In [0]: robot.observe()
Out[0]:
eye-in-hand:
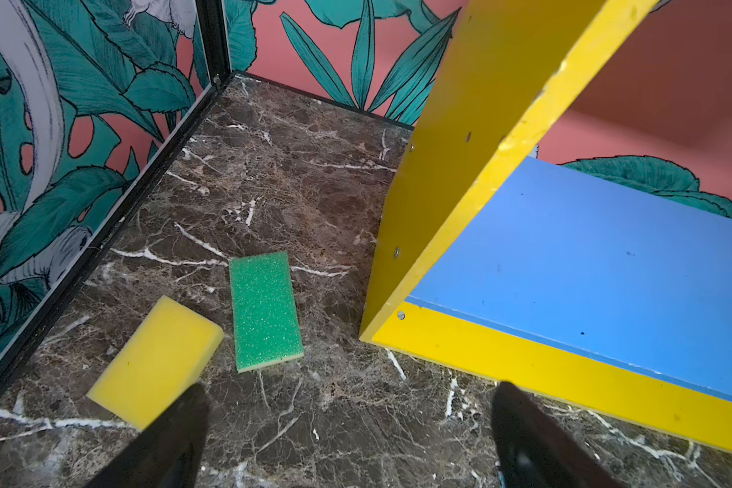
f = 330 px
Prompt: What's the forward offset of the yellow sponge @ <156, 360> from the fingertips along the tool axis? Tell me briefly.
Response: 161 mm forward.

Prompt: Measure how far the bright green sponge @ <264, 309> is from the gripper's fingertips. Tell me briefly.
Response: 288 mm, roughly.

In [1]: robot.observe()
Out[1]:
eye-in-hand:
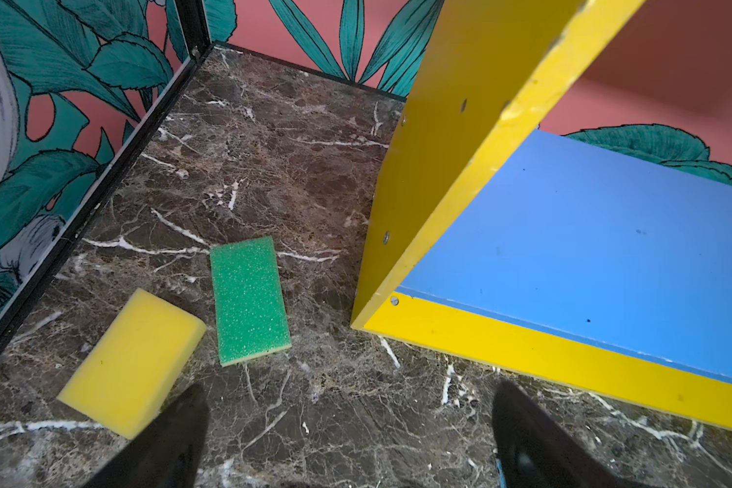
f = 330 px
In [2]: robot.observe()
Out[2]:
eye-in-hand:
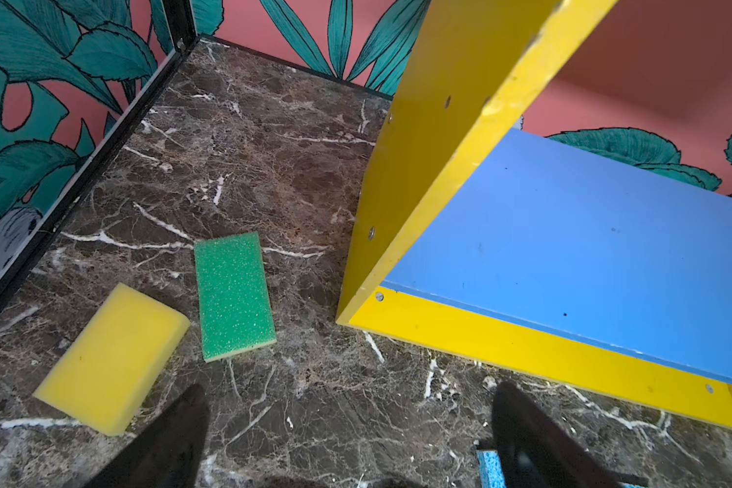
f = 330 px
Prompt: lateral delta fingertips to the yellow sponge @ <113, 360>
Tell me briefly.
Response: It's 198 mm left.

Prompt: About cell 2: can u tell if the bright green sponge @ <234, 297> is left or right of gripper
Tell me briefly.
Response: The answer is left.

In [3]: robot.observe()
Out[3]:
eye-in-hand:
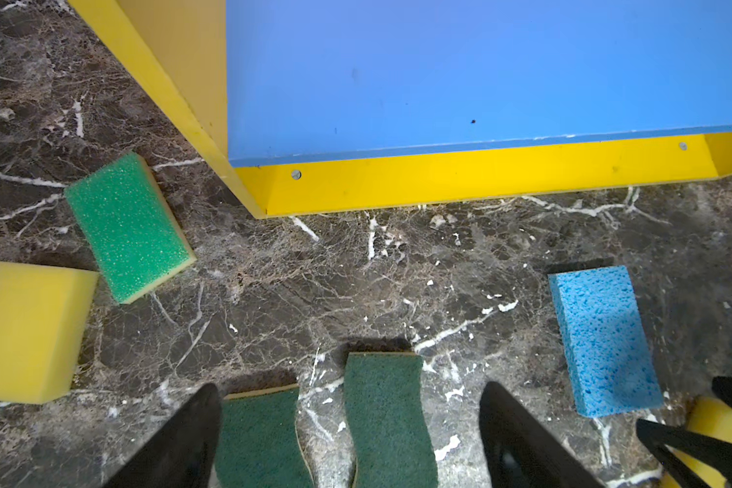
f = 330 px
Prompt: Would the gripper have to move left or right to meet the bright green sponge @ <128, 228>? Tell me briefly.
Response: Left, no doubt.

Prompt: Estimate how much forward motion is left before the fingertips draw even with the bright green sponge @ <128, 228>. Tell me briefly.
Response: Approx. 202 mm.

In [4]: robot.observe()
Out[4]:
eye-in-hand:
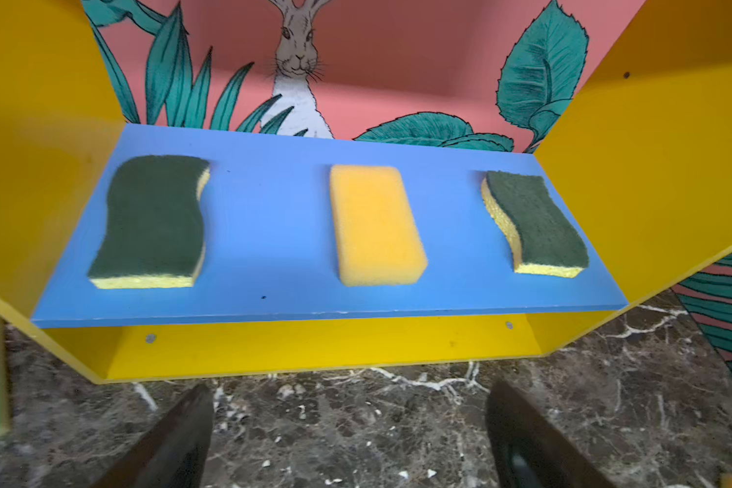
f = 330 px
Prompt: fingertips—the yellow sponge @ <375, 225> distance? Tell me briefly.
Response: 198 mm away.

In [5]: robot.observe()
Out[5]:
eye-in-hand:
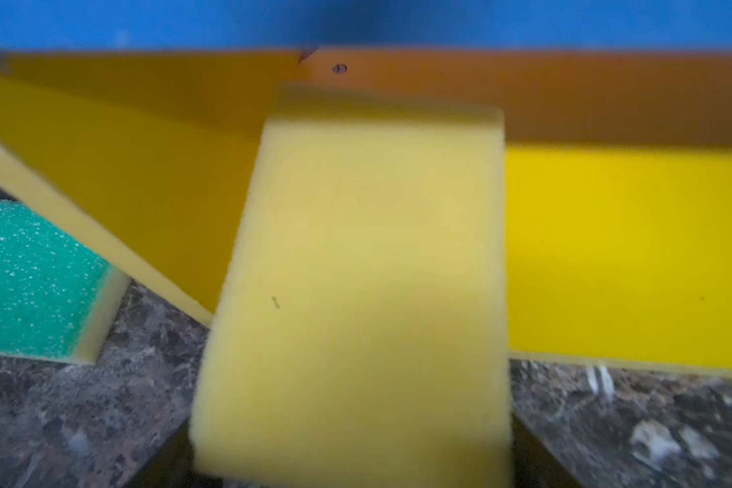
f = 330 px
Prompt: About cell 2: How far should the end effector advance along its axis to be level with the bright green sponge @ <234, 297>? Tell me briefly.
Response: 207 mm.

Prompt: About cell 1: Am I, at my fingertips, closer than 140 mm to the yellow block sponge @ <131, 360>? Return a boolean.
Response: false

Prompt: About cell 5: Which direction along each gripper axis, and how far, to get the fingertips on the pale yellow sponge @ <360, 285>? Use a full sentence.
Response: 4 mm right, 38 mm up and 2 mm forward to get there.

